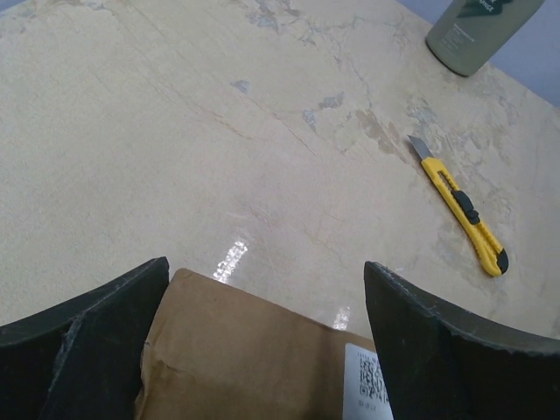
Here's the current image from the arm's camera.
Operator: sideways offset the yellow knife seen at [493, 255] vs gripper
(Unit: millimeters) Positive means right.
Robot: 197
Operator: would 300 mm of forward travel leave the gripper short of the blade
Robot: nope
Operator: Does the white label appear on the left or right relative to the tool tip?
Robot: right
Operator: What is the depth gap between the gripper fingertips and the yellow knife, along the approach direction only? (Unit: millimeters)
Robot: 94
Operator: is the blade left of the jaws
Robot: nope
